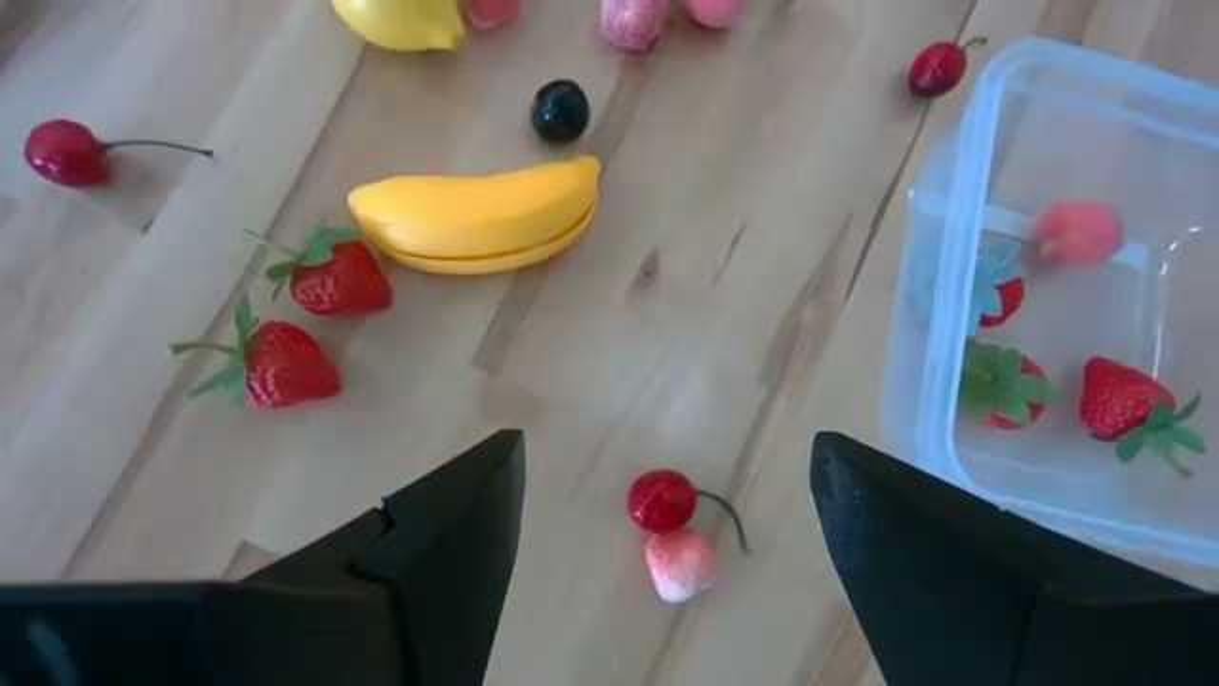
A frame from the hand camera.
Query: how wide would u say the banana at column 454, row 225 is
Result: Approximately 3.4 cm
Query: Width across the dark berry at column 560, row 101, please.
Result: Approximately 2.3 cm
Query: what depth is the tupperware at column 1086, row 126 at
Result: Approximately 28.9 cm
